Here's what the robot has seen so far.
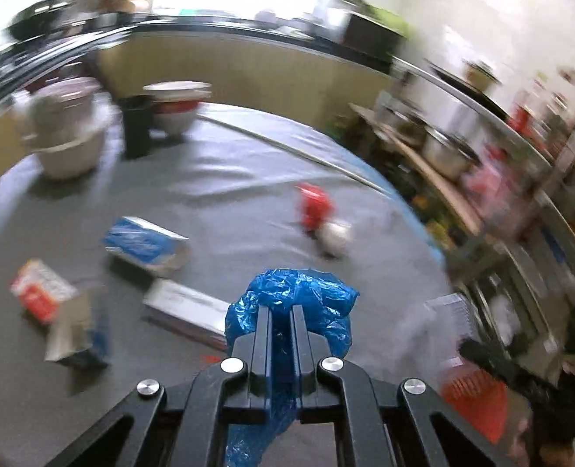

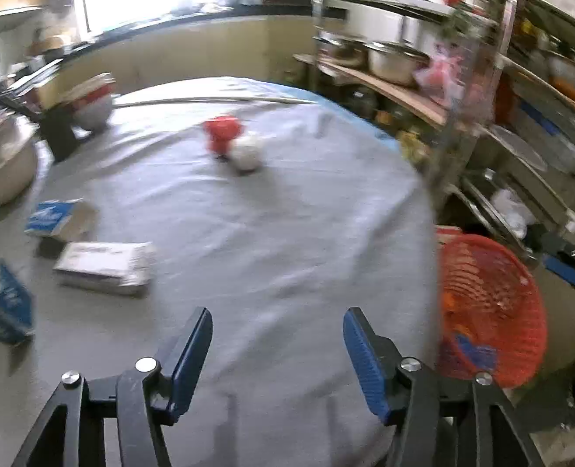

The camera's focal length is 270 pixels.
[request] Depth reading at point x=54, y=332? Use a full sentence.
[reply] Seen from the camera, point x=54, y=332 lies at a depth of 0.174 m.
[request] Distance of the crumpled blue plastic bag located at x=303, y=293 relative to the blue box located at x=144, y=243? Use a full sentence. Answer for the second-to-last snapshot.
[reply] The distance separating the blue box located at x=144, y=243 and the crumpled blue plastic bag located at x=303, y=293 is roughly 0.218 m.
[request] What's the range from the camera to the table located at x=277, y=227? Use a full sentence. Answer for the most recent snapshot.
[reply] The range from the camera to the table located at x=277, y=227 is 0.272 m.
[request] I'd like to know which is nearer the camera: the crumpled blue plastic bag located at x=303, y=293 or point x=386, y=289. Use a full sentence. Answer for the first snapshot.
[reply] Comparing the crumpled blue plastic bag located at x=303, y=293 and point x=386, y=289, the smaller distance from the camera belongs to the crumpled blue plastic bag located at x=303, y=293.
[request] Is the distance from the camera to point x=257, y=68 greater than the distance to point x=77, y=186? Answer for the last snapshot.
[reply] yes
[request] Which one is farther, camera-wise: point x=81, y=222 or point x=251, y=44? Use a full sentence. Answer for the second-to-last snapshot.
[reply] Looking at point x=81, y=222 and point x=251, y=44, the one further back is point x=251, y=44.
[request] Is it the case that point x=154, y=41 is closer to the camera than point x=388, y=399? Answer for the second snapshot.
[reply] no
